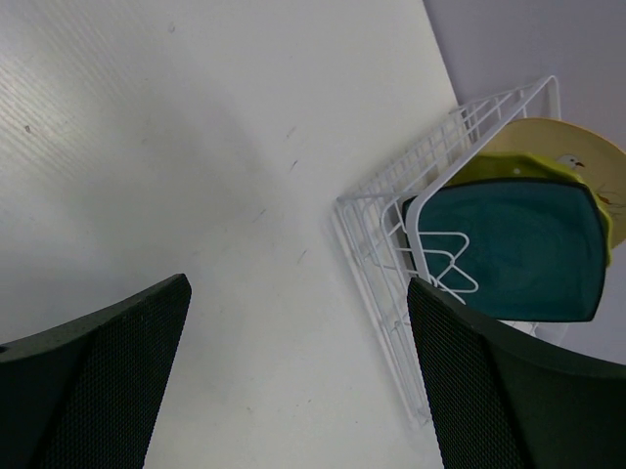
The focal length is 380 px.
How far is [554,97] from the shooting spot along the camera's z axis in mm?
440

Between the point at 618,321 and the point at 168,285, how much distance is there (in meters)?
0.825

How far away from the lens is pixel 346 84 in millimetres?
376

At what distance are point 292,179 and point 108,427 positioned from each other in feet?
0.910

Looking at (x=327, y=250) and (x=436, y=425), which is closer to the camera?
(x=436, y=425)

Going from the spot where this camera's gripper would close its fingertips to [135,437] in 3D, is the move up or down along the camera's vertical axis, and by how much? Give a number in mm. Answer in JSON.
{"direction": "down", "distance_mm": 39}

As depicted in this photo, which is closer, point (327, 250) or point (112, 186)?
point (112, 186)

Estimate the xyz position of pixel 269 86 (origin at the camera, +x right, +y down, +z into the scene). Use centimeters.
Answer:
(-3.5, -12.6, 32.0)

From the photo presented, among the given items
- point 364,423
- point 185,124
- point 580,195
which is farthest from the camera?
point 364,423

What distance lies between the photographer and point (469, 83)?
0.490m

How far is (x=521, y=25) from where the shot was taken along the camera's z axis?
40.2 centimetres

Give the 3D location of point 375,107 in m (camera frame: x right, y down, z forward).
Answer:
(0.068, -0.138, 0.407)

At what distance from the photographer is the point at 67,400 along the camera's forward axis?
77 millimetres

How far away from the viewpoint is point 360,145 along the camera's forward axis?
400 millimetres

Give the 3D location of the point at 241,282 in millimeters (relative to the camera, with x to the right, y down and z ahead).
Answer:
(-60, 39, 329)

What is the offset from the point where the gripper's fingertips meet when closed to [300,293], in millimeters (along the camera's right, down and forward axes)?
(-5, 38, 225)

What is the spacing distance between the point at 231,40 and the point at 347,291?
266 mm

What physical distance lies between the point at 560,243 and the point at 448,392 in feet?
1.081

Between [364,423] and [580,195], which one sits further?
[364,423]

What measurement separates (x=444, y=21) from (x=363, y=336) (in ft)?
1.256

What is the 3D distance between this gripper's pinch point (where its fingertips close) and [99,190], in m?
0.173

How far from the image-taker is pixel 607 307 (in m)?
0.666

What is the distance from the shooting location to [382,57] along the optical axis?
0.404 metres

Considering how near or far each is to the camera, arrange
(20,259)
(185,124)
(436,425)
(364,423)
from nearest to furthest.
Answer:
1. (436,425)
2. (20,259)
3. (185,124)
4. (364,423)

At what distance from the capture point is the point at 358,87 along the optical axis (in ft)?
1.269

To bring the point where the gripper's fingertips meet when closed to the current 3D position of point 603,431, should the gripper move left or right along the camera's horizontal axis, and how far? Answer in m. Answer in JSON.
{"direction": "right", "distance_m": 0.047}

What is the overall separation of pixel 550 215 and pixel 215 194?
0.304 m
